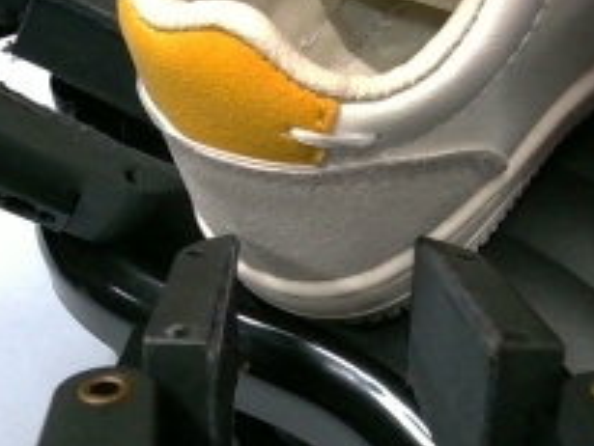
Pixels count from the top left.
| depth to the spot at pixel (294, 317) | 125 mm |
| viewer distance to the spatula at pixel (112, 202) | can't see any spatula |
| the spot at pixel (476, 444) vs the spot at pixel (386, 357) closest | the spot at pixel (476, 444) |
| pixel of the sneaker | (404, 79) |
